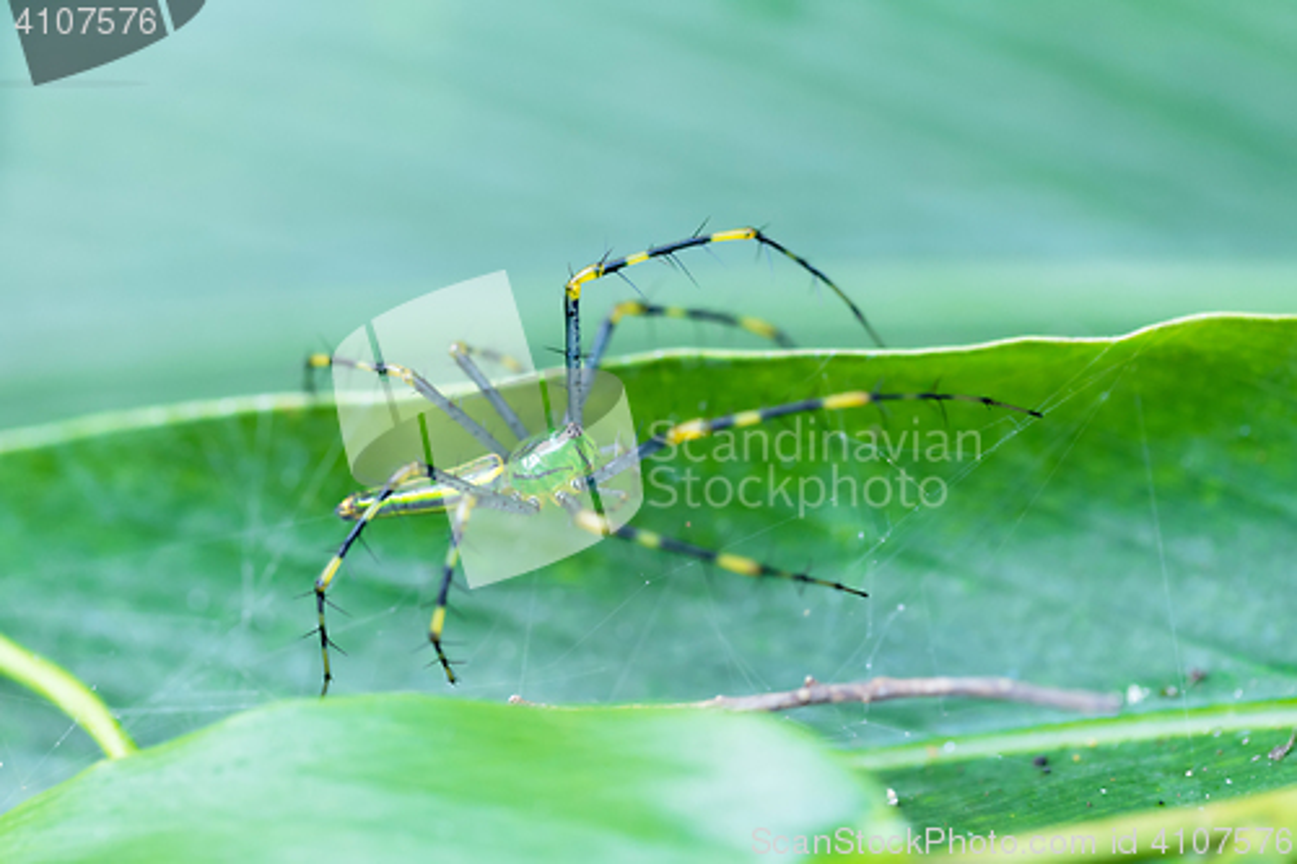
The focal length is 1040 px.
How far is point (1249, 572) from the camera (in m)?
0.054
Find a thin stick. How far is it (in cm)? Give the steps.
Pixel: (909, 688)
Endpoints: (509, 699), (1111, 694)
Span in the image = √((1111 - 509)² + (699 - 694)²) = 602 px
True span ≈ 2.4 cm
Distance from the camera = focal length × true span / span in the image = 1040 × 2.4 / 602 = 4.1 cm
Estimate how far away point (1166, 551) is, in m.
0.055
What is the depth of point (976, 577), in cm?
5.7
